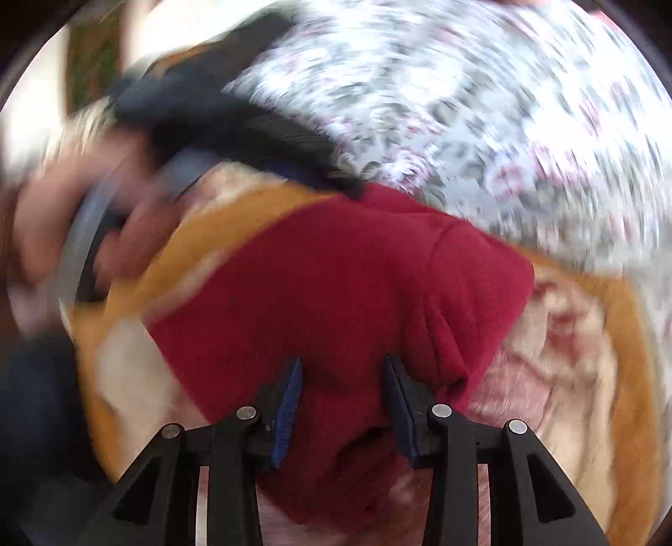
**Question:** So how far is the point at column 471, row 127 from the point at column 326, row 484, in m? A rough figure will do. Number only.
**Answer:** 0.43

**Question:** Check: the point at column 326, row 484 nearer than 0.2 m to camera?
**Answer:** Yes

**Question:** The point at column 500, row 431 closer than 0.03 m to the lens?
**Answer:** No

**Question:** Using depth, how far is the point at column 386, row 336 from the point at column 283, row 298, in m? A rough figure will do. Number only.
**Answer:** 0.06

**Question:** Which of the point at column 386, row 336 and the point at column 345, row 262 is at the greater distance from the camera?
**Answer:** point at column 345, row 262

